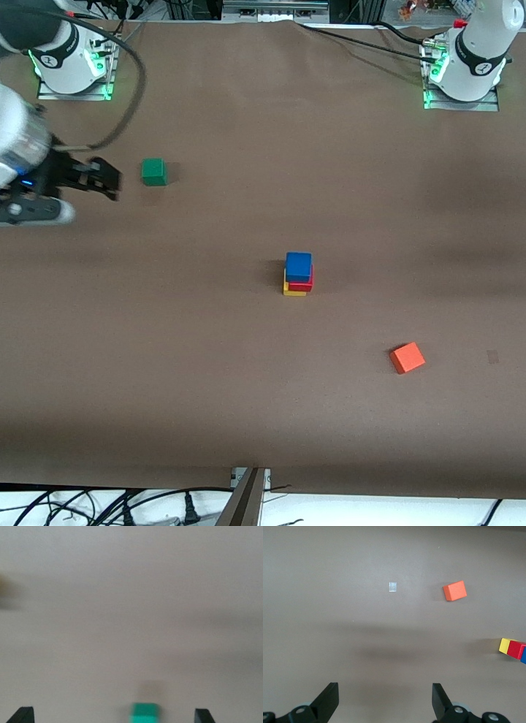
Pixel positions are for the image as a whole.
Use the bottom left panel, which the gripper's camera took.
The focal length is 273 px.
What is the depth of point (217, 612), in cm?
50.4
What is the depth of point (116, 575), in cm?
51.3
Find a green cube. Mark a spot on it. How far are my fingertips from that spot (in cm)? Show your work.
Where the fingertips would meet: pixel (117, 715), depth ~ 16.4 cm
Green cube: pixel (144, 720), depth ~ 50.1 cm
Forward = object depth - fingertip depth = 50.1 - 16.4 = 33.7 cm
Right of the fingertips ~ 2.8 cm
Down from the fingertips ~ 13.2 cm
Total distance = sqrt(forward**2 + right**2 + down**2) = sqrt(33.7**2 + 2.8**2 + 13.2**2) = 36.3 cm
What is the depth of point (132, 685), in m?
0.55
